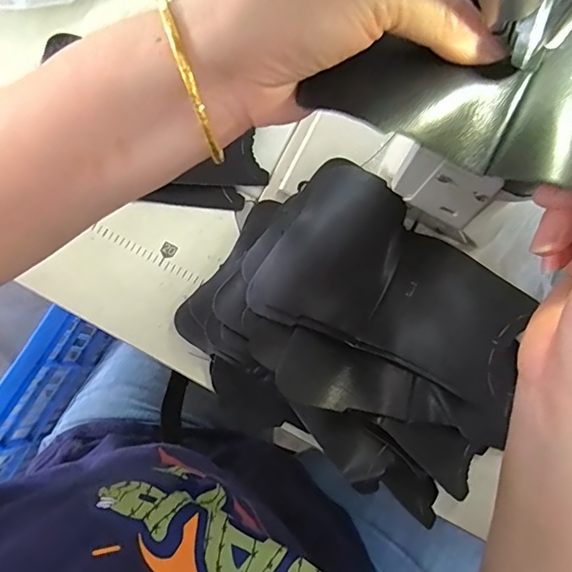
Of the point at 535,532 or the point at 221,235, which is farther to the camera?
the point at 221,235

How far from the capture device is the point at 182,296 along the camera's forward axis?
1.179ft

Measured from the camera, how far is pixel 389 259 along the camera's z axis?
1.025 ft

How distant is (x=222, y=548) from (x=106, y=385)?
12.58 inches

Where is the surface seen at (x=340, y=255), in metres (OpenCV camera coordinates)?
(0.036, -0.020, 0.317)

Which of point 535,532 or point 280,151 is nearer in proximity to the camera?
point 535,532

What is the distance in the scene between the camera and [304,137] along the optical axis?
365mm

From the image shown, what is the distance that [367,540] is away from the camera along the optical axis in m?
0.437

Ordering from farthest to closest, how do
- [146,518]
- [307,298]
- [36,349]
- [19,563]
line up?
[36,349]
[307,298]
[146,518]
[19,563]

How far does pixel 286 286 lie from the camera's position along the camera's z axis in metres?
0.318

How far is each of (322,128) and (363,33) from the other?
0.200 m

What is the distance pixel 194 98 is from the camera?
0.554 ft

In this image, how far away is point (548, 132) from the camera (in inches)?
6.77

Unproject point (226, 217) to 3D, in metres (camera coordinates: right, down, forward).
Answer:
(-0.045, -0.052, 0.372)

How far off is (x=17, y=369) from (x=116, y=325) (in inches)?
8.36

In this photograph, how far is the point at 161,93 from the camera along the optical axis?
0.176m

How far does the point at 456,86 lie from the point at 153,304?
0.845 feet

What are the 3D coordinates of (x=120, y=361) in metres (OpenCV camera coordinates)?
(-0.171, 0.078, 0.504)

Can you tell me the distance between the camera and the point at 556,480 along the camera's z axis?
0.632 feet

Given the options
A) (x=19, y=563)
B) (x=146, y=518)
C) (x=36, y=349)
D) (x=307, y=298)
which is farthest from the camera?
(x=36, y=349)

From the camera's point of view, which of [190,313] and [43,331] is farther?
[43,331]

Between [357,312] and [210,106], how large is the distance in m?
0.164
